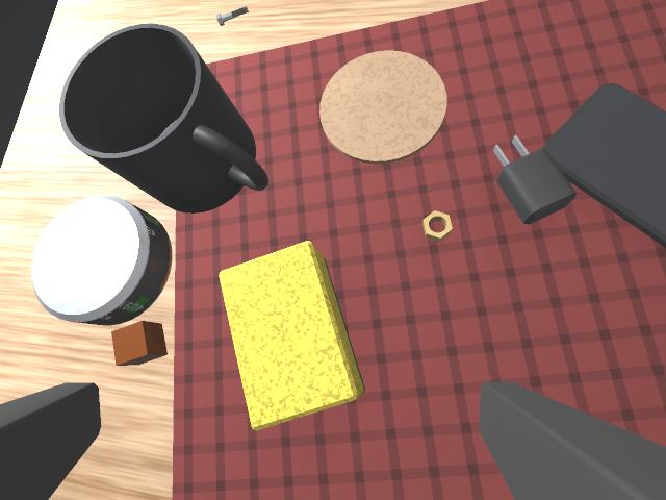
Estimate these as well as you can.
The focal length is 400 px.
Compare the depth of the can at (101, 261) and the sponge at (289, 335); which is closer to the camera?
sponge
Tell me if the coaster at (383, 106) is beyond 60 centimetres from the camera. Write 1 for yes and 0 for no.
0
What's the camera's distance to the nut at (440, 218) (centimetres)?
25.0
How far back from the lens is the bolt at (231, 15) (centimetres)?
32.6
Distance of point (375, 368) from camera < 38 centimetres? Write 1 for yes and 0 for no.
1
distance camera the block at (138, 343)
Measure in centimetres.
24.7
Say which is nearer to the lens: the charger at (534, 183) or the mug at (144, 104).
charger
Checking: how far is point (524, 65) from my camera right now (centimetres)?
27.3
